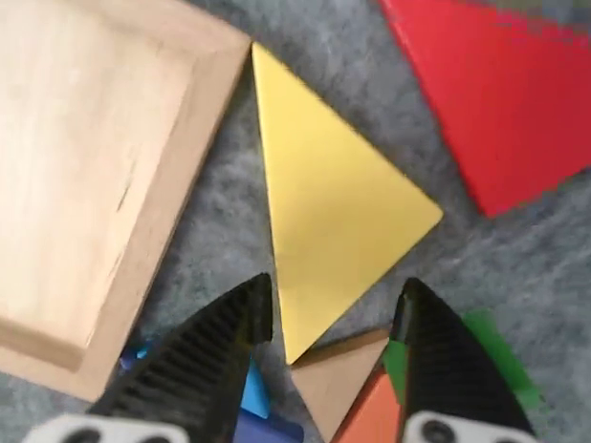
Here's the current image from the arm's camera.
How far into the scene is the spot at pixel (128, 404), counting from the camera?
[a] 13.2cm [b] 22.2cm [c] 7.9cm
[c]
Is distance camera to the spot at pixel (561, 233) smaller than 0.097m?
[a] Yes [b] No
[b]
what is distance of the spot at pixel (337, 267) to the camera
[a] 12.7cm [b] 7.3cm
[a]
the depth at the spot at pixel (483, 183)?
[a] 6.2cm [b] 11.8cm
[b]
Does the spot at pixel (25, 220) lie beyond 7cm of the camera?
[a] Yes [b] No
[a]
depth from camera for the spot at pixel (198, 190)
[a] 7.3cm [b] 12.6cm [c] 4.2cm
[b]
